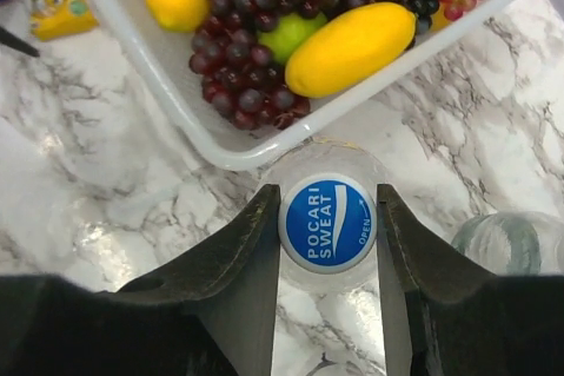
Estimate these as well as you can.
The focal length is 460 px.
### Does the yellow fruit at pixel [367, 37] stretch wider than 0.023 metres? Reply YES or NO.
YES

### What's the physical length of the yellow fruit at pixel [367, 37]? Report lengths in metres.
0.117 metres

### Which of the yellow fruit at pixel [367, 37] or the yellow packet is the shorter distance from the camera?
The yellow fruit

